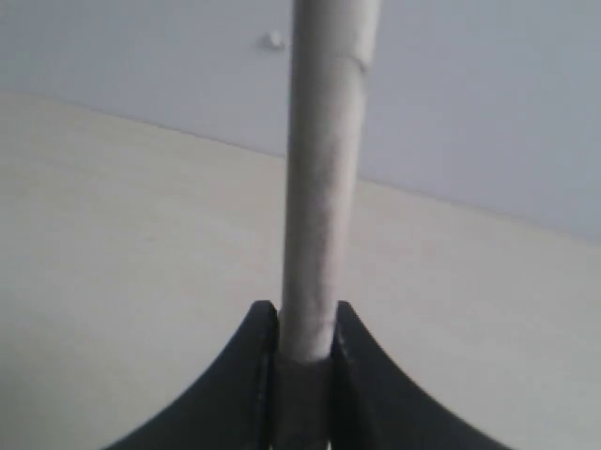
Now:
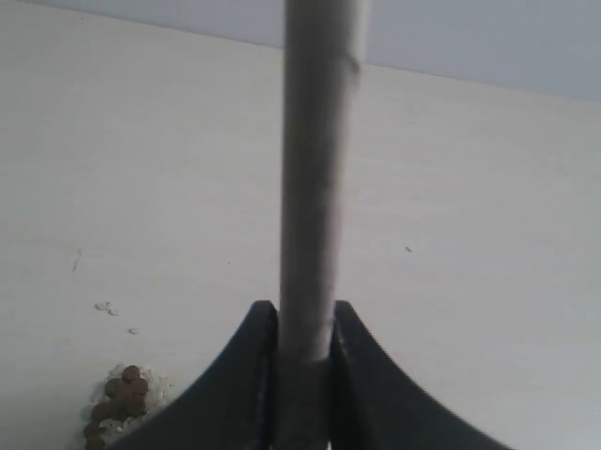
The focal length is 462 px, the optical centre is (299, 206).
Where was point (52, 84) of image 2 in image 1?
[256, 244]
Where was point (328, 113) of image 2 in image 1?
moved
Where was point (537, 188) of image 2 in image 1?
out of view
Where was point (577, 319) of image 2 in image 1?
out of view
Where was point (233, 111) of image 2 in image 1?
[397, 285]
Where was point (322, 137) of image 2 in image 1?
moved
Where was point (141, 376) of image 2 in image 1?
out of view
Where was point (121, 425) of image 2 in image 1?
out of view
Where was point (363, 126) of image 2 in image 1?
[523, 318]
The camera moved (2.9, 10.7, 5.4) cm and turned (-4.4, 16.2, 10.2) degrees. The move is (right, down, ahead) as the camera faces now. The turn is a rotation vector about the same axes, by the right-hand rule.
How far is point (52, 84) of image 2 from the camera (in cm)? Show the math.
Same point in image 1: (256, 244)
Lens distortion: small
Without the rotation = (256, 244) rotated by (4.4, -16.2, -10.2) degrees = (123, 229)
Disparity in y = 229 - 84 = 145 px
Pixels from centre = 229 - 206 = 23 px
Depth = (focal length * move down - pixels from centre * move ahead) / disparity = (462 * 10.7 - 23 * 5.4) / 145 = (4943.4 - 124.2) / 145 = 4819.2 / 145 = 33.2 cm
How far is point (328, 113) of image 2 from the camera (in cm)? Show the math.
Same point in image 1: it moved, so can't triangulate
Depth: about 6.7 cm
